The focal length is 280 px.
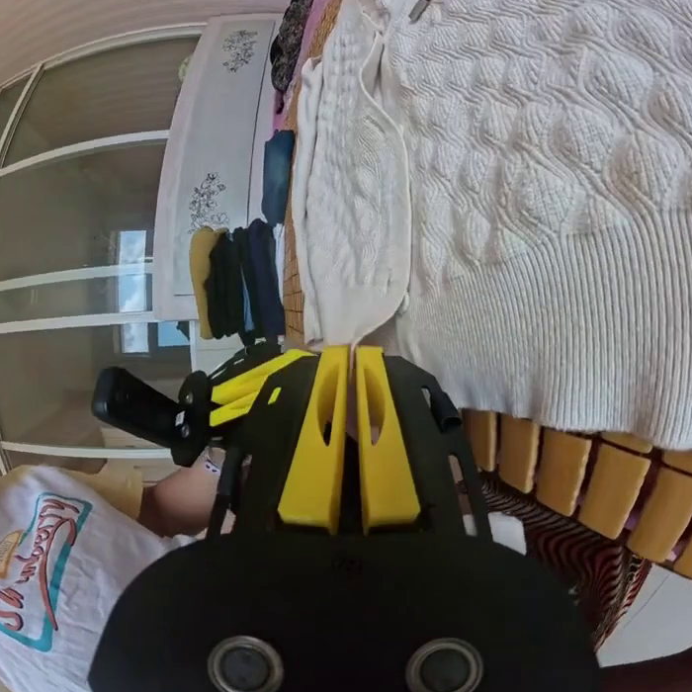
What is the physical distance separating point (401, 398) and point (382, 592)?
0.059 metres

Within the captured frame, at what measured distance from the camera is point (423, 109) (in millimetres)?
129

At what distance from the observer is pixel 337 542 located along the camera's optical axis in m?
0.047

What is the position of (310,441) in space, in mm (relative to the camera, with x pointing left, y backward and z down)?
(10, -75, 27)

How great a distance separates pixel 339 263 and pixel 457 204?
0.160 metres

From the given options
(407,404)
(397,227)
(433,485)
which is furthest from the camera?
(397,227)

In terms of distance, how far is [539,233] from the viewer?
0.080 m

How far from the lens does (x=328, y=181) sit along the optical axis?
290 millimetres

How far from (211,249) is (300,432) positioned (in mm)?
846

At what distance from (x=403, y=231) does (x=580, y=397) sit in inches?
5.47

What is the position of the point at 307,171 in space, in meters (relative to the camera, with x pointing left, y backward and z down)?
(0.056, -0.358, -0.256)

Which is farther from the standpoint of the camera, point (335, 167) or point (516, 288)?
point (335, 167)

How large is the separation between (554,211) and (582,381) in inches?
2.29

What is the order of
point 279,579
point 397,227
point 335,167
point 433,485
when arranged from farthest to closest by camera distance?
1. point 335,167
2. point 397,227
3. point 433,485
4. point 279,579

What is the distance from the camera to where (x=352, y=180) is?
0.235 metres

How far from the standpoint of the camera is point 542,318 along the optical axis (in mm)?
85

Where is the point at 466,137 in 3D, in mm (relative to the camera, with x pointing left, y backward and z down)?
(-59, -106, -102)

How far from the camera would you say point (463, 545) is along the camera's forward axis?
0.148 feet

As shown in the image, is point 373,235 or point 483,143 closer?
point 483,143

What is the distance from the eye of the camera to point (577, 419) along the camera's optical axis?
7.1 cm

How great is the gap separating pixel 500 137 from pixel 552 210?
4.4cm

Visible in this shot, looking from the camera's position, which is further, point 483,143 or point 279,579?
point 483,143

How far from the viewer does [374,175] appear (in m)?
0.197
